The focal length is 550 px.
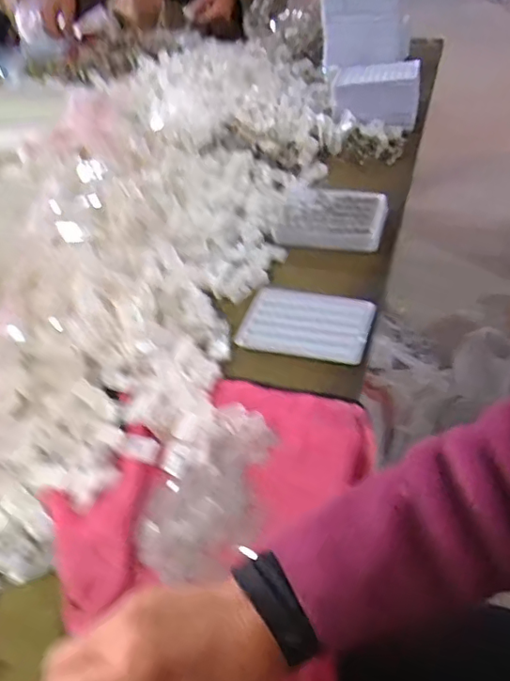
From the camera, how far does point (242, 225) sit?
0.738 metres

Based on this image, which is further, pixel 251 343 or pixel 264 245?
pixel 264 245

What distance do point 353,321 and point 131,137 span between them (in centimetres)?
39.9

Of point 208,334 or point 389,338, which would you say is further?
point 389,338

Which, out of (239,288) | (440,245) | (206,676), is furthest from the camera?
(440,245)

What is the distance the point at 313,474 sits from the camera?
1.523 feet

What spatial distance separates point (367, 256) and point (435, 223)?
135.5 cm

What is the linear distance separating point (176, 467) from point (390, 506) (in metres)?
0.217

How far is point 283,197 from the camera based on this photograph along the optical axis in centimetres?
76.7

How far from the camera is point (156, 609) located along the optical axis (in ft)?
0.930

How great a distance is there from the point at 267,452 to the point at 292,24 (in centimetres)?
104.3

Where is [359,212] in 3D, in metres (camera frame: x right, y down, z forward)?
(0.131, -0.159, 0.698)

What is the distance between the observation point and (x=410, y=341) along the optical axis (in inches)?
54.43

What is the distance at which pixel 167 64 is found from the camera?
1.044 metres

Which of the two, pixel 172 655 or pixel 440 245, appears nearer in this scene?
pixel 172 655

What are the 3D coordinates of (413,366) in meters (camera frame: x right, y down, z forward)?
(0.380, 0.063, 1.303)

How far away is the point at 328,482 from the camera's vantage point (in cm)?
45.7

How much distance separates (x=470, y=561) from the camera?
29.8cm

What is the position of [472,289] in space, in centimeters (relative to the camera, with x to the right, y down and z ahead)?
(66.5, -15.4, 166.8)

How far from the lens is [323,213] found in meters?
0.706

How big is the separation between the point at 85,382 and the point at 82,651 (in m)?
0.256

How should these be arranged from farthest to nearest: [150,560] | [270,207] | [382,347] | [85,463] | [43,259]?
[382,347] > [270,207] > [43,259] > [85,463] > [150,560]

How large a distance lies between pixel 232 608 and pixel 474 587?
13.7 cm
